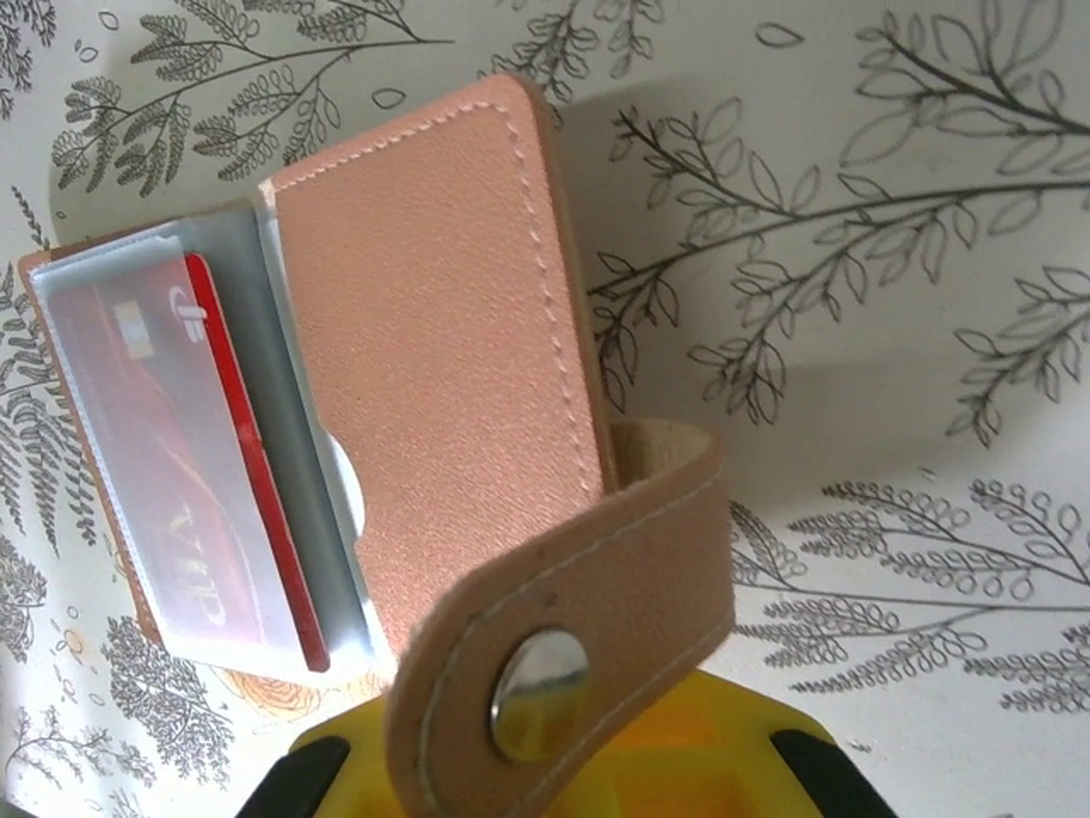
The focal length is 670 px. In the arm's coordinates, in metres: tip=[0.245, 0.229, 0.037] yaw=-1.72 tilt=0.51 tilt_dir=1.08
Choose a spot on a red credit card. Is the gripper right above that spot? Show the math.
Red credit card: pixel (145, 350)
Spot straight below the gripper: (626, 577)
Error right in the image ≈ -0.092 m
Error up in the image ≈ 0.037 m
Image right, in the arm's axes = (cos(yaw), sin(yaw)) = (cos(-1.72), sin(-1.72)) = (-0.149, -0.989)
Image up, in the arm's axes = (-sin(yaw), cos(yaw)) = (0.989, -0.149)
Move = error right × image right + error up × image up = -0.092 × (-0.149, -0.989) + 0.037 × (0.989, -0.149) = (0.050, 0.085) m
Target = tip + move = (0.245, 0.229) + (0.050, 0.085) = (0.295, 0.314) m
Distance to move = √(0.050² + 0.085²) = 0.099 m
Lined up (within 0.02 m)? 0.099 ≥ 0.02, so no
